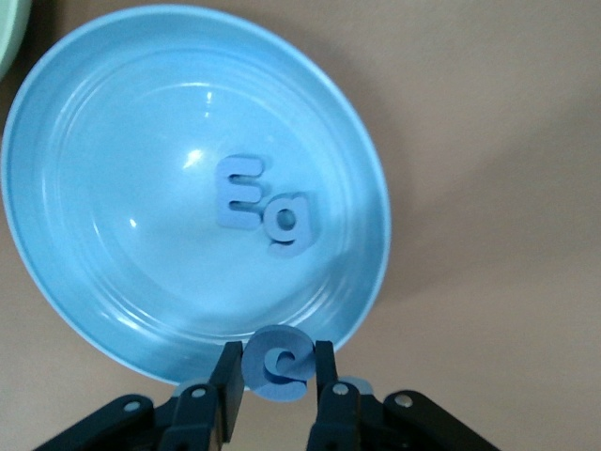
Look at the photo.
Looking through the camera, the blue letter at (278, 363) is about 0.142 metres away.
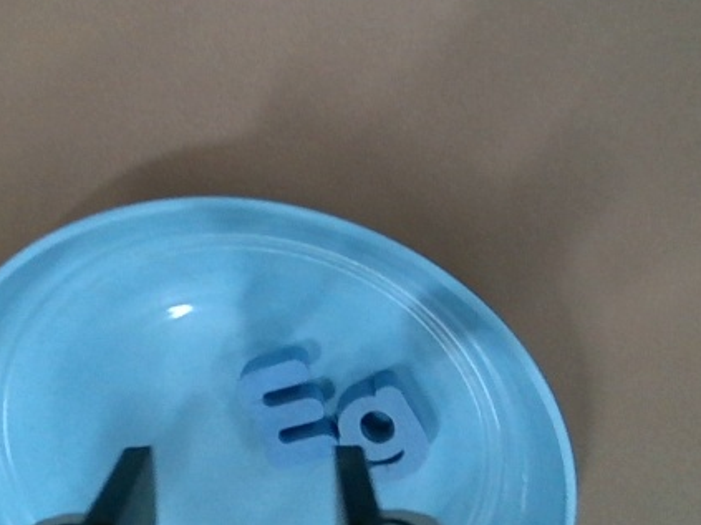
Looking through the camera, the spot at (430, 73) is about 0.171 metres away.
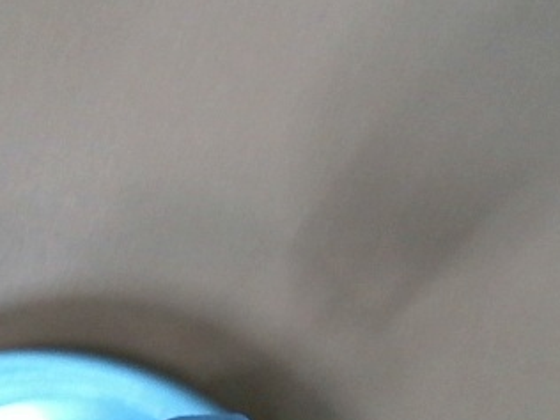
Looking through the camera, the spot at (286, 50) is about 0.204 metres away.
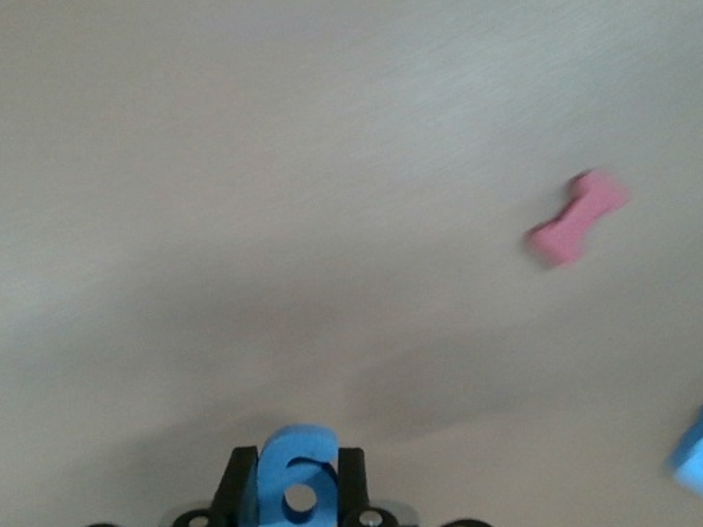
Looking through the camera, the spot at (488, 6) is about 0.179 metres away.
